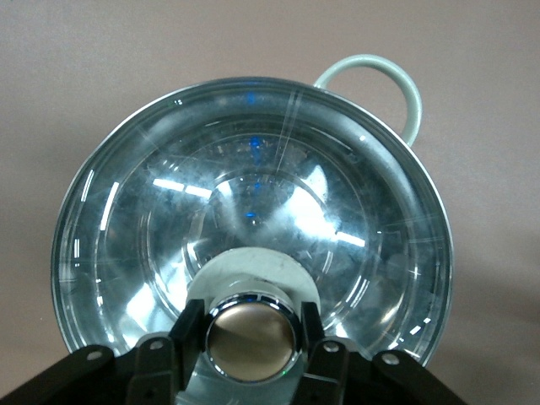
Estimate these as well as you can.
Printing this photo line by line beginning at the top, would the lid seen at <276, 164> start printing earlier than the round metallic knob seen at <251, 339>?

yes

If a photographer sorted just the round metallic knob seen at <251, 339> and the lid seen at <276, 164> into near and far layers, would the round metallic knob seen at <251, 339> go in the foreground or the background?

the foreground

